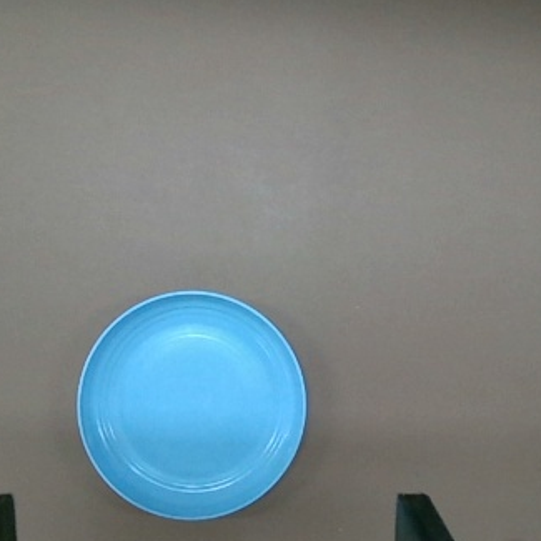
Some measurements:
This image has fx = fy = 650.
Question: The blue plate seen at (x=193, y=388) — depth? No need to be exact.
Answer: 58 cm.

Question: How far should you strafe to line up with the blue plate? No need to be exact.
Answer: Left 4 cm.

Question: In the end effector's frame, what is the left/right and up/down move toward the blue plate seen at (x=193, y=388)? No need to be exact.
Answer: Left 4 cm and down 8 cm.

